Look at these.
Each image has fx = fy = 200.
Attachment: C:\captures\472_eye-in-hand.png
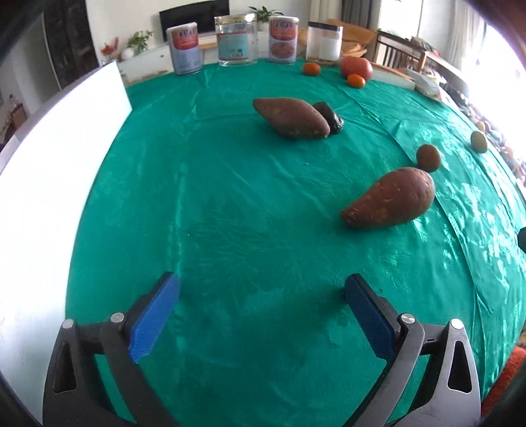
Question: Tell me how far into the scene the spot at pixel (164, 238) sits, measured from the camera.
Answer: 12.9 centimeters

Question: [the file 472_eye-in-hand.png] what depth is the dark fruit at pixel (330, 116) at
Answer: 17.1 centimeters

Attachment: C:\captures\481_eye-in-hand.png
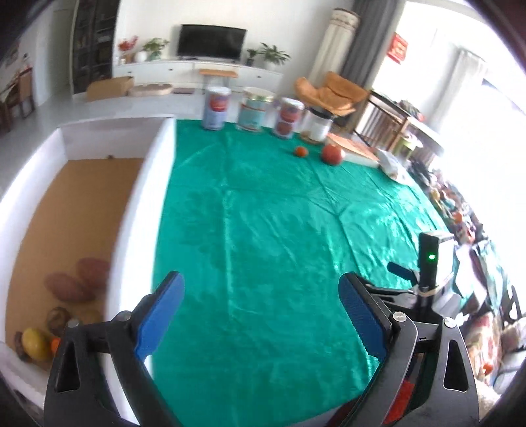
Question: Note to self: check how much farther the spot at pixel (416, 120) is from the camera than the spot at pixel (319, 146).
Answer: 90.3 centimeters

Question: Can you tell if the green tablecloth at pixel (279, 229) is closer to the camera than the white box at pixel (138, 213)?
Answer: No

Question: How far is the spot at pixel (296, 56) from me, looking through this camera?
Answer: 217.6 centimeters

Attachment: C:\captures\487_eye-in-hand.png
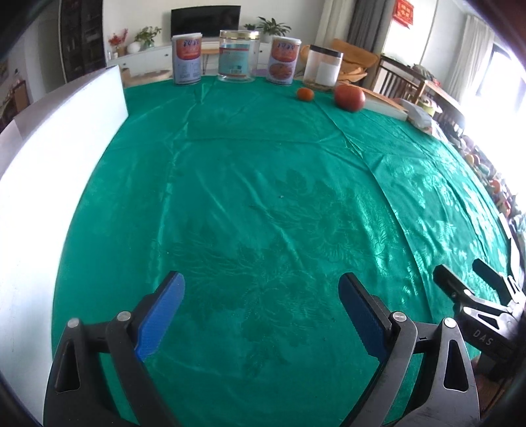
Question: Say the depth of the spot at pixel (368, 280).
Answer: 14.7 centimeters

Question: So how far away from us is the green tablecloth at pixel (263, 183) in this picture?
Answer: 19.4 centimeters

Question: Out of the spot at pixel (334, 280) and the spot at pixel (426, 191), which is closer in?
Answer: The spot at pixel (334, 280)

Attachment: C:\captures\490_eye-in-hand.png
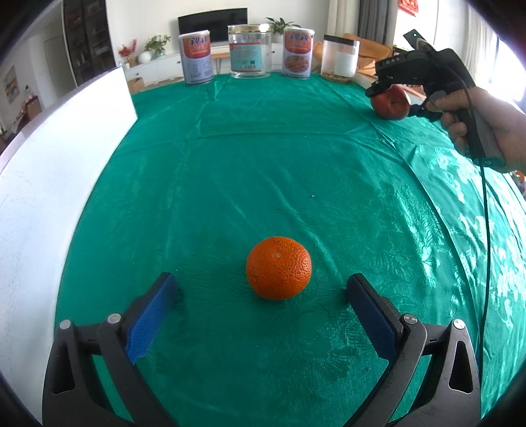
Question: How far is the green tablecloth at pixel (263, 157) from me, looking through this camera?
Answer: 18.0 centimeters

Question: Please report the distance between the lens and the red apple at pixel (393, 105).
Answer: 22.1 centimeters

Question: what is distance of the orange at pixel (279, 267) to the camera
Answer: 9.3 centimeters

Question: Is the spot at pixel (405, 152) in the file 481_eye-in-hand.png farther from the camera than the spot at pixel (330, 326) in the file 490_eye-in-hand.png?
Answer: Yes

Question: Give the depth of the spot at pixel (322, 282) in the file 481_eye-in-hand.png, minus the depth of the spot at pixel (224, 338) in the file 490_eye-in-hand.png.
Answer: 20.4 centimeters

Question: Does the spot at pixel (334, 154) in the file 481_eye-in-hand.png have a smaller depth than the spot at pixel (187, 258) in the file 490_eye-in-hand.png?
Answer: No

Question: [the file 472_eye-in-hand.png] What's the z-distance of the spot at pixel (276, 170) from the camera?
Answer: 16.2 centimeters

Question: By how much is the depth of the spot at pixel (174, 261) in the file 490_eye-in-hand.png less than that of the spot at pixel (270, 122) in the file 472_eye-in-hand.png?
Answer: 5.8 centimeters

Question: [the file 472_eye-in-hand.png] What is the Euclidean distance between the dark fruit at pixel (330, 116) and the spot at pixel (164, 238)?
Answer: 18.0 centimeters

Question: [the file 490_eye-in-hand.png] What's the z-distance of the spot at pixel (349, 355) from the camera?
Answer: 8.5 centimeters

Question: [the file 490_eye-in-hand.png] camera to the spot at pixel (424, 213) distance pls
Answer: 14.2 centimeters

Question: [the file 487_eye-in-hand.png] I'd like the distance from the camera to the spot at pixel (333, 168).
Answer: 22.5 centimeters

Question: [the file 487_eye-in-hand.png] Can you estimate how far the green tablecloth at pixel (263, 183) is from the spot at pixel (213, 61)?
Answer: 258.6 centimeters

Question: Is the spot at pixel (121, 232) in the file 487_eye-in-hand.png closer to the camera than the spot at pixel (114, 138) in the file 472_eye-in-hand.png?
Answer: Yes

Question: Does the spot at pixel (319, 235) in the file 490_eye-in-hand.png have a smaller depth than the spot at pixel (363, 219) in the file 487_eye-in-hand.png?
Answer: Yes

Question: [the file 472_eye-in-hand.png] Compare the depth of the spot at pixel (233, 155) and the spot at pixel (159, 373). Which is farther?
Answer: The spot at pixel (233, 155)

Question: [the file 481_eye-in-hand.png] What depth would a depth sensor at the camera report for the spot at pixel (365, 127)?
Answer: 213.3 centimeters

